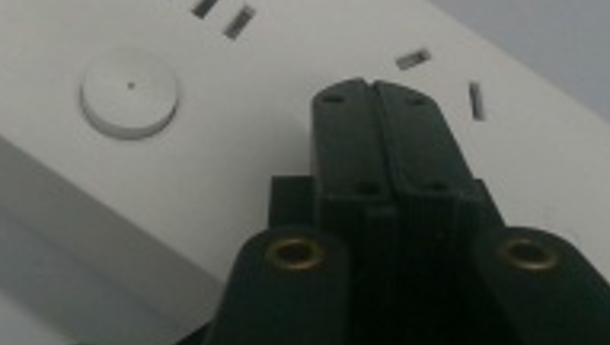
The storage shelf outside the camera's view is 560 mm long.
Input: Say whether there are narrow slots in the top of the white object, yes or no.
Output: Yes, there are.
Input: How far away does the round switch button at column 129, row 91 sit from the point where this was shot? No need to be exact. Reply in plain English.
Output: It's about 0.10 meters away.
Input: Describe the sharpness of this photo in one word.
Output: Blurry
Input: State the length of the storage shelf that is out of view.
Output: 560 mm
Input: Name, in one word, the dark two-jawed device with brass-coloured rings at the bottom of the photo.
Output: Gripper
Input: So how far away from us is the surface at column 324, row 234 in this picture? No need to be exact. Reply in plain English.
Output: The camera is 0.07 meters from the surface at column 324, row 234.
